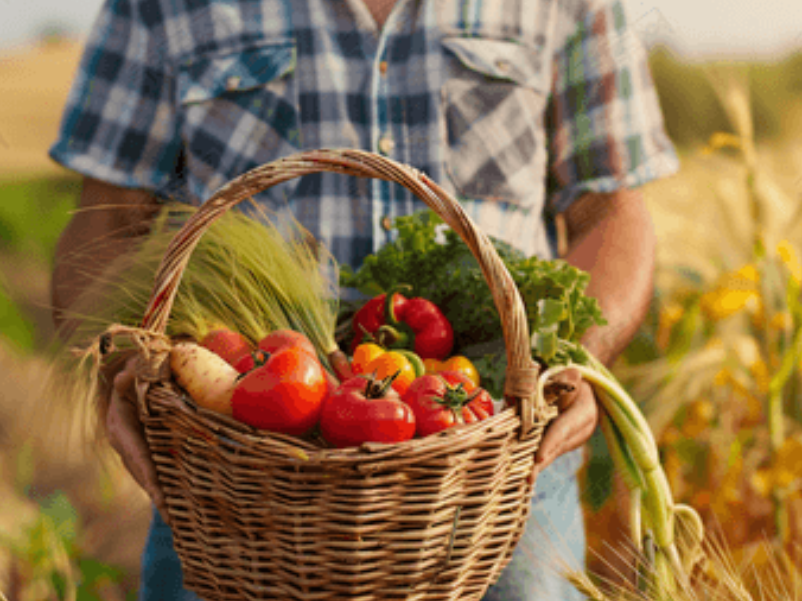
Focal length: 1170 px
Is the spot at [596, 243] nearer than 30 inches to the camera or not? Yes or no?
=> no
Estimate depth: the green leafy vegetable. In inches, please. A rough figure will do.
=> I'd estimate 45 inches.
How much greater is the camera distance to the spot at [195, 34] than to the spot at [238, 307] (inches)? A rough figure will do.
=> 7 inches behind.
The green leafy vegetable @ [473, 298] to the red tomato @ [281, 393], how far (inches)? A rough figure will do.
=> Roughly 11 inches in a straight line.
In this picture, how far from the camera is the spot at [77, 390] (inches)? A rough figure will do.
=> 43 inches or so.
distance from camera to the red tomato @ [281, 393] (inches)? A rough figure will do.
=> Roughly 37 inches from the viewpoint.
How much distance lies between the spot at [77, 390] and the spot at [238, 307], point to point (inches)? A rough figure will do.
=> Approximately 7 inches.
